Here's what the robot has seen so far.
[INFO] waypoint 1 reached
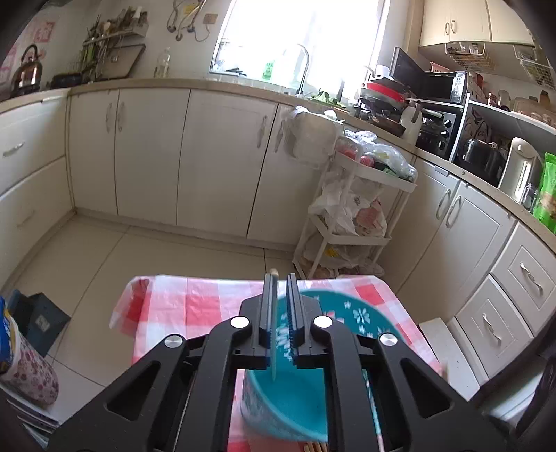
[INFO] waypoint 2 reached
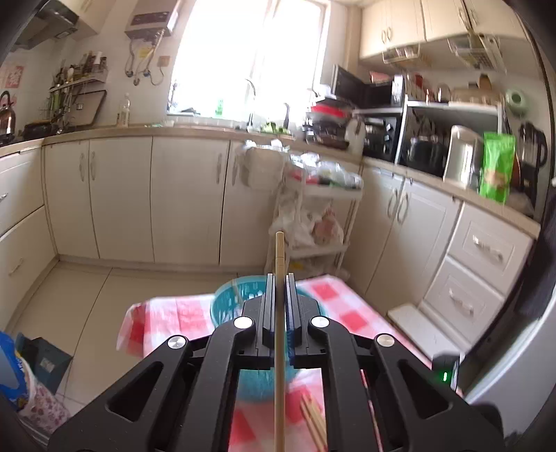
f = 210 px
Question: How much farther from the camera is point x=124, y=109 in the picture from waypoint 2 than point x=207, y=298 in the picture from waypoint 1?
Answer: 67.4 cm

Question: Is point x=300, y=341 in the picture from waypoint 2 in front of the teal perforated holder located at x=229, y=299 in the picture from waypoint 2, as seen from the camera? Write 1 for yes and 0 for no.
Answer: 1

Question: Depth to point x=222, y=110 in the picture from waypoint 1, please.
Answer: 75.7 cm

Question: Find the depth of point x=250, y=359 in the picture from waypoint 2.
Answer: 6.6 cm

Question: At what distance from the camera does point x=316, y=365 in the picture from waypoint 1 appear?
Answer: 6.6 cm

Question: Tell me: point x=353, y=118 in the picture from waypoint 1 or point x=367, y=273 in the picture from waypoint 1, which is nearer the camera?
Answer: point x=353, y=118 in the picture from waypoint 1

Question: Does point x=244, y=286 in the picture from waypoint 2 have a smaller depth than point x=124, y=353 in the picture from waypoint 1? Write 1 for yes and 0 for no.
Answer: 1

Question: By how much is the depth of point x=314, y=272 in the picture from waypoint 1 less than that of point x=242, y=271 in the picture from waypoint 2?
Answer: 29.4 cm

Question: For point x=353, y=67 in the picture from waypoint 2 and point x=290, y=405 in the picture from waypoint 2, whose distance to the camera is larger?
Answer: point x=353, y=67 in the picture from waypoint 2

